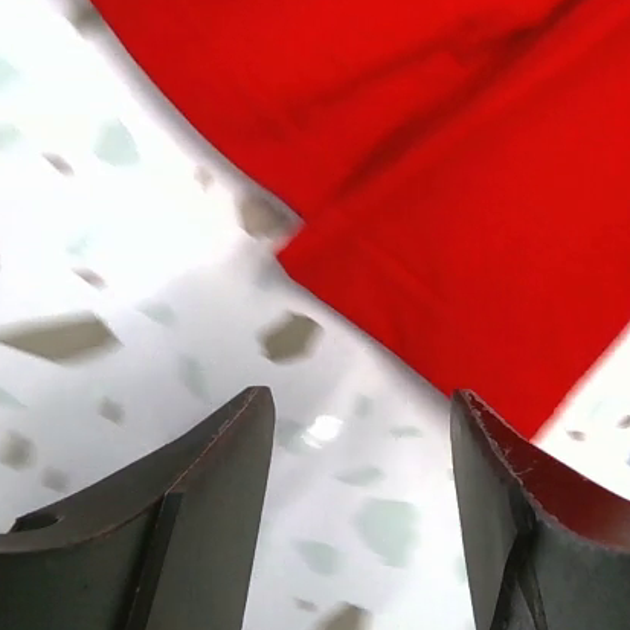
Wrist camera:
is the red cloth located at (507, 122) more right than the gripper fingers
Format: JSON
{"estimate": true}
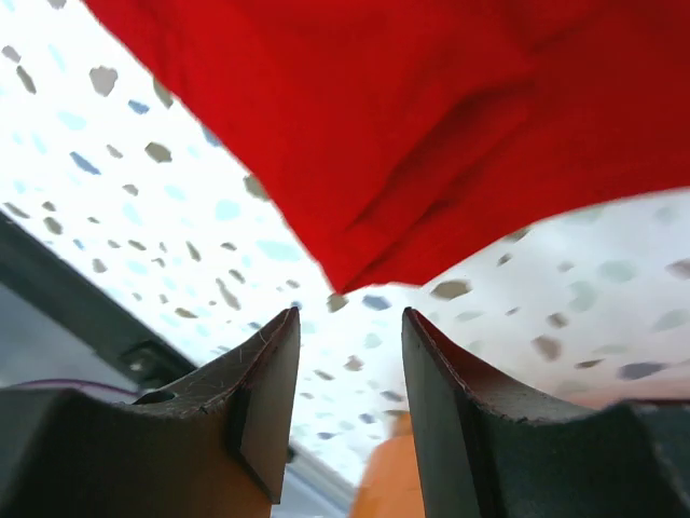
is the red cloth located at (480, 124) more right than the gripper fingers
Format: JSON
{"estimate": true}
